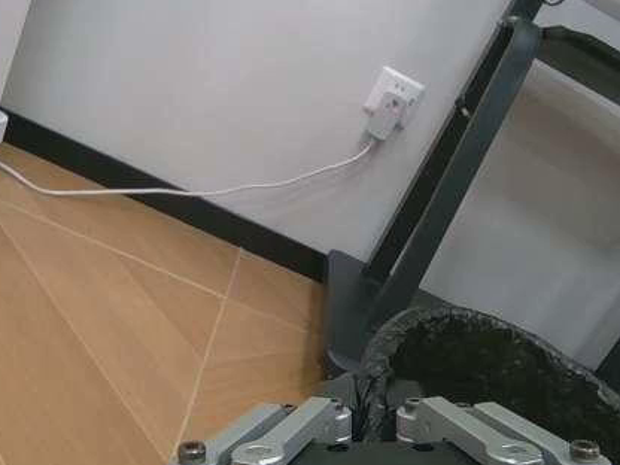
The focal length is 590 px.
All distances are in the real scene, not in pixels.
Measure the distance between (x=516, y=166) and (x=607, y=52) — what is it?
379 millimetres

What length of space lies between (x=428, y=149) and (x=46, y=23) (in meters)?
0.70

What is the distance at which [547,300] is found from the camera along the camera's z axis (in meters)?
1.22

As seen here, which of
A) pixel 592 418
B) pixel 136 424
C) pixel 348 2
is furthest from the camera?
pixel 348 2

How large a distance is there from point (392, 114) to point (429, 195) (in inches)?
6.54

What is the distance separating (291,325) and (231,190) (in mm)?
306

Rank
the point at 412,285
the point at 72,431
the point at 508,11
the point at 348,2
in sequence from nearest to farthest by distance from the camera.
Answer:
the point at 72,431 → the point at 412,285 → the point at 508,11 → the point at 348,2

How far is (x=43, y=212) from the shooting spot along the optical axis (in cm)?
94.8

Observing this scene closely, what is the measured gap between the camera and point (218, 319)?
0.89 meters

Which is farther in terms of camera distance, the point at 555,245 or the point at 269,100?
the point at 555,245

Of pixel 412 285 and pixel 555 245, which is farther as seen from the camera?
pixel 555 245

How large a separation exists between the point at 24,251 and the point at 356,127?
0.60m

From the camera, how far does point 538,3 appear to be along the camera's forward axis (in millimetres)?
918

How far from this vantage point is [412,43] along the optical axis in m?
1.06

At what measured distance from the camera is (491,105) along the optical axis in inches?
33.12

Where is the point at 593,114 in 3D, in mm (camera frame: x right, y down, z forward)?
(537, -224, 1096)

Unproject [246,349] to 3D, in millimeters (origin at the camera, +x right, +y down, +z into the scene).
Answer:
(-91, 171, 854)

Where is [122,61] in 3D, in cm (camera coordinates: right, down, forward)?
(-33.4, -30.5, 108.2)

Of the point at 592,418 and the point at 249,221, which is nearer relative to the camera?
the point at 592,418

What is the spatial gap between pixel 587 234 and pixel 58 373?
1007mm

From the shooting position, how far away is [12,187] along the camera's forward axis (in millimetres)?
976

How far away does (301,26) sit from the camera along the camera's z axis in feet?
3.47

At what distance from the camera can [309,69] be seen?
108.1cm
